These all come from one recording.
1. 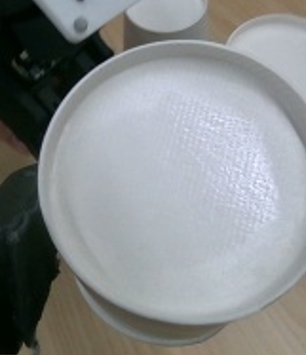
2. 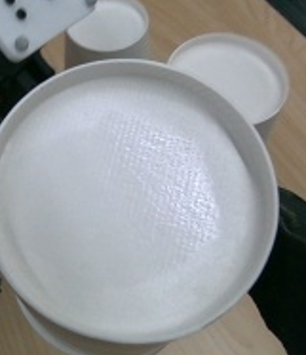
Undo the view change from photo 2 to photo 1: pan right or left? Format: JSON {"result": "right"}
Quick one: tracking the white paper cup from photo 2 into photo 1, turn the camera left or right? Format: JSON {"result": "right"}
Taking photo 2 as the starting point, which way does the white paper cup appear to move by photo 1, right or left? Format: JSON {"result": "right"}
